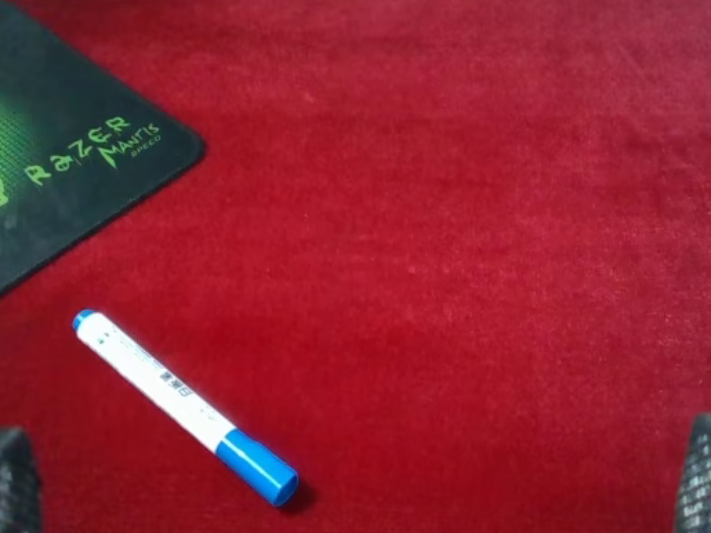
Q1. How far is the point at (75,430) from me, looking through this camera?
A1. 0.391m.

Q2. Let me know the depth of the point at (456,232).
A2. 0.472m.

Q3. Can you tell how much farther the camera is from the point at (182,29) than from the point at (89,486)?
A3. 0.223m.

Q4. Work out whether the point at (539,176) or the point at (33,340) is the more distant one.
A4. The point at (539,176).

Q5. Quick check: how far is the point at (33,340) from the point at (75,430)?
A5. 0.060m.

Q6. What's the straight distance from the point at (130,185) over to the point at (539,176)?
A6. 0.242m.

